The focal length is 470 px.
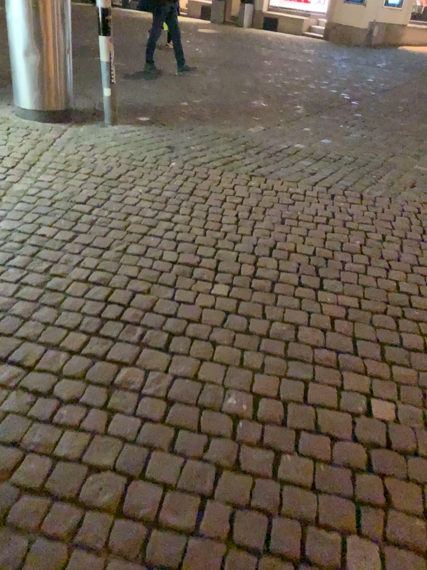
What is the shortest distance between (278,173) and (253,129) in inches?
46.7

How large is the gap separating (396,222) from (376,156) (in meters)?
1.47

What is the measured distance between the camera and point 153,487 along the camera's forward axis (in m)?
1.33

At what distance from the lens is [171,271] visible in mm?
2322

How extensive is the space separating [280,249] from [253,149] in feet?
5.95

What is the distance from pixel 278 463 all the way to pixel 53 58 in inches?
147

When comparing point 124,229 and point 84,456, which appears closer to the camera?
point 84,456

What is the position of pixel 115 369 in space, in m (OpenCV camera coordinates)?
(-0.36, 0.33, 1.73)

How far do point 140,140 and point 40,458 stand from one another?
10.4 ft

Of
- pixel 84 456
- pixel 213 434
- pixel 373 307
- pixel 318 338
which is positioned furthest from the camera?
pixel 373 307

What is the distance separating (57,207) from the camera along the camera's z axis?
2.81 m

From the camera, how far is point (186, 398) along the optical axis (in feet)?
5.36

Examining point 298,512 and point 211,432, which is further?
point 211,432

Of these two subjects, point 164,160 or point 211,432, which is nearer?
point 211,432

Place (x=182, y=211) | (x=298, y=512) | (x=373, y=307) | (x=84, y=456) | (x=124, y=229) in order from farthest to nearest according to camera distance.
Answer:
(x=182, y=211), (x=124, y=229), (x=373, y=307), (x=84, y=456), (x=298, y=512)

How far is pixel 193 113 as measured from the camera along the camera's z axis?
194 inches

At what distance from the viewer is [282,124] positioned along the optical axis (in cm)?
489

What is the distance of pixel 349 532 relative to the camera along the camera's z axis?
4.17 ft

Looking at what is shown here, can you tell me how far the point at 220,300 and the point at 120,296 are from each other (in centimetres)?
45

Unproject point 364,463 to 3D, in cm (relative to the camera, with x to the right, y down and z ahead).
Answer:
(47, 57, 146)

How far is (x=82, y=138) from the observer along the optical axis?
12.9ft

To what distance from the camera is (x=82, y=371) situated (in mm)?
1702

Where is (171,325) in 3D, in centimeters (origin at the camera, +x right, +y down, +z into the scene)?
(-17, 19, 198)
